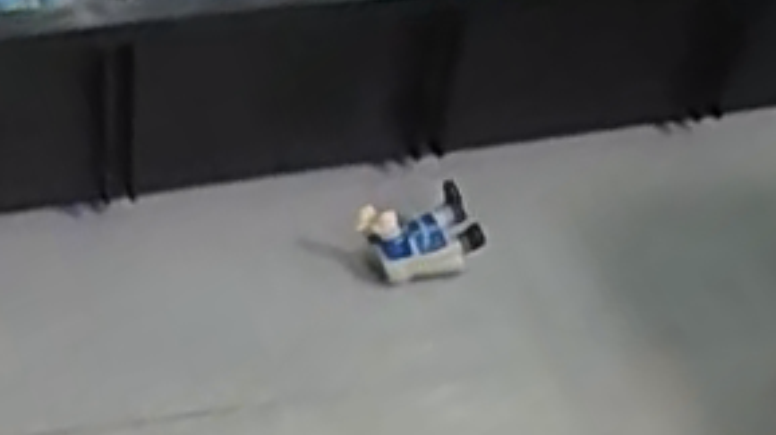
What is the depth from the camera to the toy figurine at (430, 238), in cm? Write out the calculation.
Edge pixels: (367, 259), (478, 221)
Actual span parallel to the image plane: about 4.3 cm
Apparent span = sqrt((478 - 367)^2 + (259 - 221)^2) = 117 px
Focal length: about 1530 px
Depth = focal length * actual span / apparent span = 1530 * 4.3 / 117 = 56.2 cm
